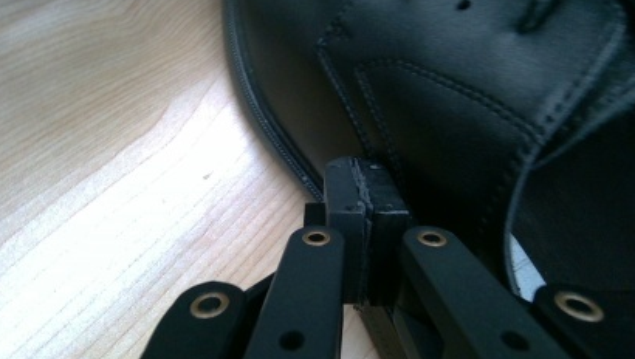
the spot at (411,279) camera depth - 7.0 centimetres
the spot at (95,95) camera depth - 14.2 centimetres
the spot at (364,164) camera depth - 10.5 centimetres
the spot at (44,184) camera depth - 12.8 centimetres
